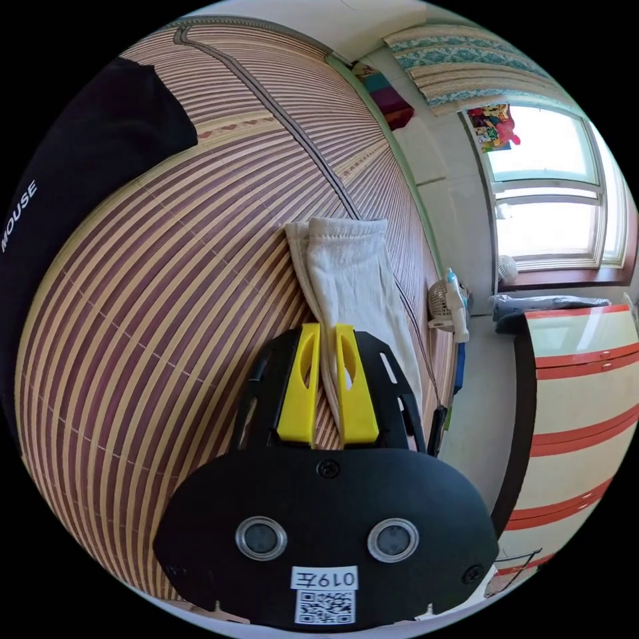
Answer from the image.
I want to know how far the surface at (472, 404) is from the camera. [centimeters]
135.1 centimeters
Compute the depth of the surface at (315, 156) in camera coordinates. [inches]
8.7 inches
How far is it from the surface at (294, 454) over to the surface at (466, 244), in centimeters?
175.2 centimeters
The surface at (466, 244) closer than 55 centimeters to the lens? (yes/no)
No
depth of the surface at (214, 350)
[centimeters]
12.5 centimeters
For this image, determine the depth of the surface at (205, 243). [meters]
0.120 meters
